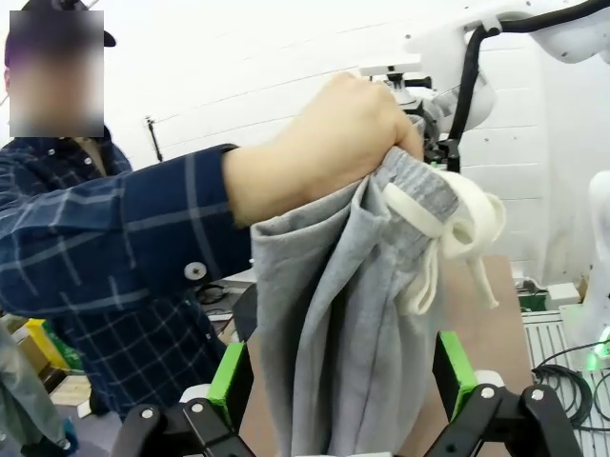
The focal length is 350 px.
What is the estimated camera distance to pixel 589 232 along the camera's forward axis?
135.4 cm

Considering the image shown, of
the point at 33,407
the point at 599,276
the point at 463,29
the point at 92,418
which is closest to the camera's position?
the point at 463,29

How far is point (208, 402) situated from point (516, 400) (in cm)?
9.8

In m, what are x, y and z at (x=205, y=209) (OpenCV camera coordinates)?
(-0.062, -0.014, 0.212)

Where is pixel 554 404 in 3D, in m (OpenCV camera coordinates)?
(0.073, 0.050, 0.073)

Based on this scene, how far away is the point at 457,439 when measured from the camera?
0.233 ft

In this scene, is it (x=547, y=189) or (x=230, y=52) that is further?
(x=230, y=52)

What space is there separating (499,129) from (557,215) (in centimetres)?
53.3

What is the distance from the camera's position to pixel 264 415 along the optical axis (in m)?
0.537

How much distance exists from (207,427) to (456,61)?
0.487 meters

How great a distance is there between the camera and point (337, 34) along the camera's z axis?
147.1 cm

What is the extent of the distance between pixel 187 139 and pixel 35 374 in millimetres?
1687

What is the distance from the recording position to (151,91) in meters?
1.929

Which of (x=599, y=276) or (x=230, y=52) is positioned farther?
(x=230, y=52)

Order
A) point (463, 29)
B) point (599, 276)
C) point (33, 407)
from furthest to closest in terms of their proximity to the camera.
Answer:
point (33, 407) → point (599, 276) → point (463, 29)

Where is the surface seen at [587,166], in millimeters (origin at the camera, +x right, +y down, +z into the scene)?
(1373, -322, 1242)

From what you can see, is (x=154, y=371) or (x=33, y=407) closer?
(x=154, y=371)

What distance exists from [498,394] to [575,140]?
5.697 ft

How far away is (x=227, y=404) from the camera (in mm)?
102

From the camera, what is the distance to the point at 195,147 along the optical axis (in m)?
2.012

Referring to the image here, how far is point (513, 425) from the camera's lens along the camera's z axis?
3.09 inches

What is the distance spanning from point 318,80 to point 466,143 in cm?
77.9

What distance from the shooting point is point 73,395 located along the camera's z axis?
5.898 feet
